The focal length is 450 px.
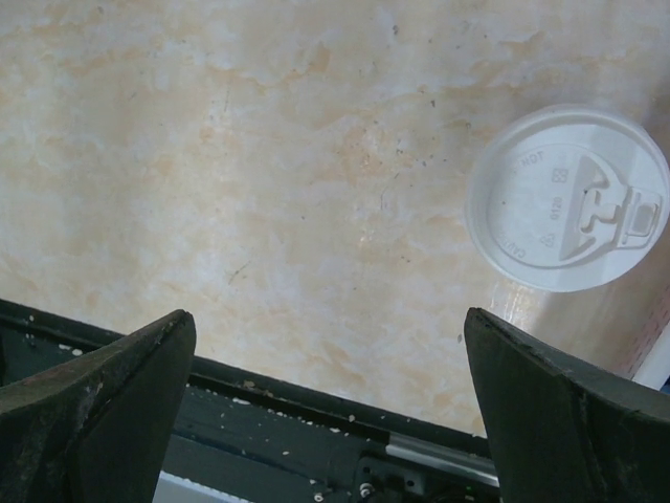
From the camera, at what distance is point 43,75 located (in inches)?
15.64

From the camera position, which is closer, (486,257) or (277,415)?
(486,257)

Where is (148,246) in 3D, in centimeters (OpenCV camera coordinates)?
(-17.2, -0.4, 41.8)

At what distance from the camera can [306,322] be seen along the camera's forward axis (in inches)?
15.59

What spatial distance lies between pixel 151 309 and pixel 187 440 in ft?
0.469

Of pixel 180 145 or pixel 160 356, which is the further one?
pixel 180 145

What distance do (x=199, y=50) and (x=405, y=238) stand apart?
0.714 ft

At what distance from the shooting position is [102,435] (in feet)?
0.294

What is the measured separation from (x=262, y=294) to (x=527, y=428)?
31.8 cm

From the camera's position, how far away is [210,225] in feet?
1.294

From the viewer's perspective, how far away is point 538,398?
0.095m

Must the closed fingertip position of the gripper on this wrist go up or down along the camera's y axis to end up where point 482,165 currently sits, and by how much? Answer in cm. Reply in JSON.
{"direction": "up", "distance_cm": 6.2}

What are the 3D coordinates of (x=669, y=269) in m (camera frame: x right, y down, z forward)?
(0.233, 0.013, 0.309)

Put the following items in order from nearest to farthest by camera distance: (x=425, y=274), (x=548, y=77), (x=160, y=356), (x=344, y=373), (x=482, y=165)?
(x=160, y=356)
(x=482, y=165)
(x=548, y=77)
(x=425, y=274)
(x=344, y=373)

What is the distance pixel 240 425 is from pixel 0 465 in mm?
410

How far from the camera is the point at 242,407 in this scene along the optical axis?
43.9 cm

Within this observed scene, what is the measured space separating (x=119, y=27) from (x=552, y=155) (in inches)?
13.64

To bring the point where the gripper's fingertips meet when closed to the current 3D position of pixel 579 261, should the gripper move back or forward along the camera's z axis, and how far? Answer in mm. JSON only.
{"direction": "forward", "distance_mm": 62}

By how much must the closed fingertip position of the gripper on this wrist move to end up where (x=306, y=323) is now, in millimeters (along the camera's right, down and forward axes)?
(-23, 41, 248)

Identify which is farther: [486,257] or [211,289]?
[211,289]

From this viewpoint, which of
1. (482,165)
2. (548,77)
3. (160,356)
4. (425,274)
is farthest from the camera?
(425,274)

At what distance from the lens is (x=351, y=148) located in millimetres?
344

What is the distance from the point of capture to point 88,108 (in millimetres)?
395

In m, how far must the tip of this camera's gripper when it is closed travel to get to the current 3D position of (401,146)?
0.216

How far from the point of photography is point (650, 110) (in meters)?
0.287

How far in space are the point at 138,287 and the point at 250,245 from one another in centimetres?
13.0

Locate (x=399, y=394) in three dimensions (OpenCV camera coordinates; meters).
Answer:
(0.056, 0.124, 0.392)
